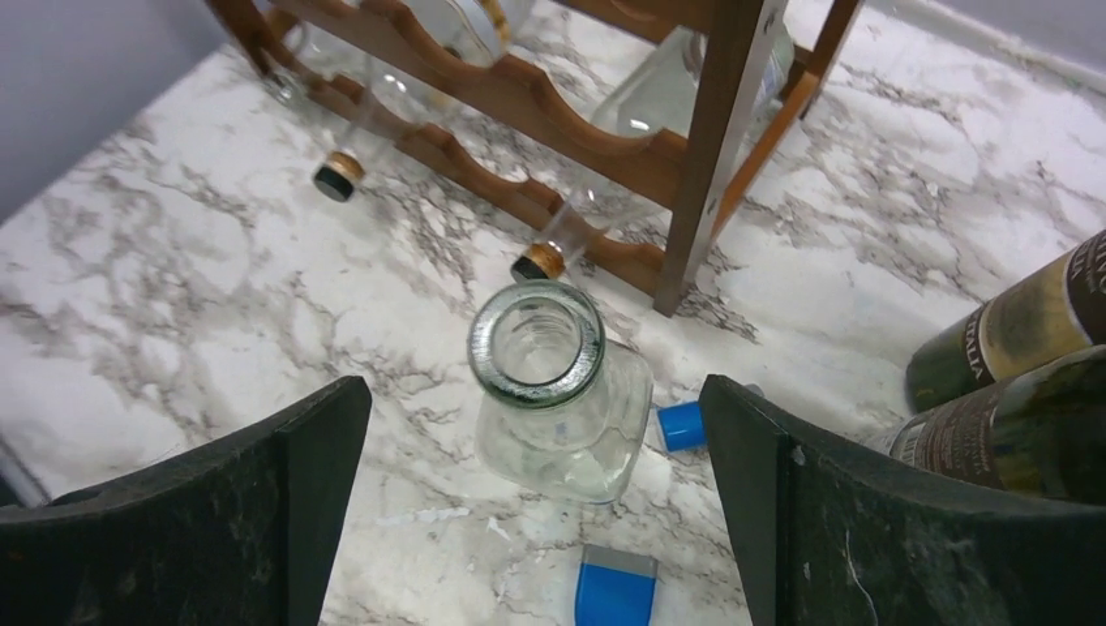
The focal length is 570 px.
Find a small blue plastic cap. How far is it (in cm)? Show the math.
Location: (681, 420)
Endpoints: (677, 406), (686, 449)
Apparent size = √((686 − 677)² + (449 − 406)²) = 44 px
Physical size ≈ 2.6 cm
Depth = focal length × physical size / apparent size = 570 × 2.6 / 44 = 33.7 cm
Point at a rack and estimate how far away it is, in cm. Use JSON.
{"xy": [661, 166], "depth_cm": 27.1}
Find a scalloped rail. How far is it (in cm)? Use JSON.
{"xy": [509, 90], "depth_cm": 29.7}
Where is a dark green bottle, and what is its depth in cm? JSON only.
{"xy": [1042, 320], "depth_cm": 24.2}
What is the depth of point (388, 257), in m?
0.43
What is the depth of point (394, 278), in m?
0.42
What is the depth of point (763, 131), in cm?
40.6
